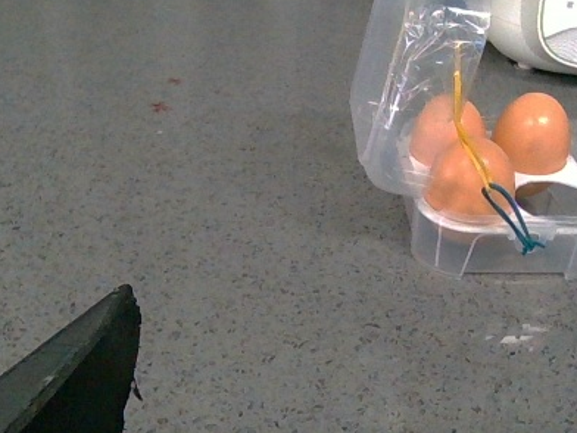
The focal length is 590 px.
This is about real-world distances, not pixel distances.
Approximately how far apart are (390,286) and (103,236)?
14.5 cm

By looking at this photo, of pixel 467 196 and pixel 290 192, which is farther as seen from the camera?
pixel 290 192

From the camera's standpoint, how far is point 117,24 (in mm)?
599

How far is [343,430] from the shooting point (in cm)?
20.9

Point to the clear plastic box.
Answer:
[511,240]

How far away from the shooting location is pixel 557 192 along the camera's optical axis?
0.927 feet

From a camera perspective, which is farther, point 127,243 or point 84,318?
point 127,243

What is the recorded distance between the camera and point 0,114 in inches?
16.43

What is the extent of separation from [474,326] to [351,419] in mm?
73

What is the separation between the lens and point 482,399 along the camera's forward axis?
0.720 ft

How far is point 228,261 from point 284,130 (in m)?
0.144

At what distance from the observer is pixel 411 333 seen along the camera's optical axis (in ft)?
0.811

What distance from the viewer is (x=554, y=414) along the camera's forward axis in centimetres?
21.4

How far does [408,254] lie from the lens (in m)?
0.291

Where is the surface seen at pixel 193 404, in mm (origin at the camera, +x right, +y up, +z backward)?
(-34, -68, -219)

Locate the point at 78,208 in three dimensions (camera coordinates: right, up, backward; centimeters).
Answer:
(-11.2, 0.5, -32.2)

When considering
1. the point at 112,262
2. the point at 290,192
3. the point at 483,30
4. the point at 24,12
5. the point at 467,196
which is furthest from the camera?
the point at 24,12
